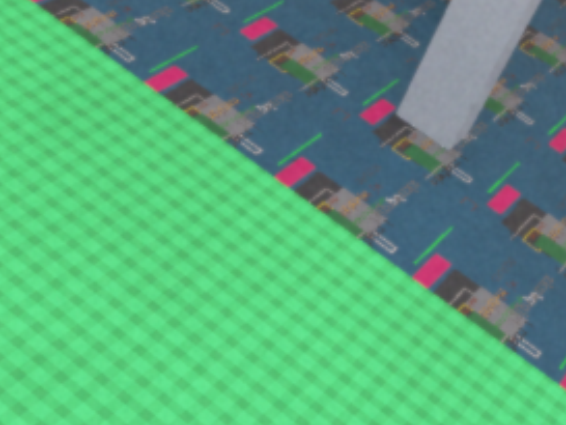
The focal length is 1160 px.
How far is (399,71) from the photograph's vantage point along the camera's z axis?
6.965 feet

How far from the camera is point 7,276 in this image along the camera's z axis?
0.463 m

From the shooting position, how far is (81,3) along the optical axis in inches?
77.26

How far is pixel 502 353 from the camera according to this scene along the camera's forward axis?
1.710 feet
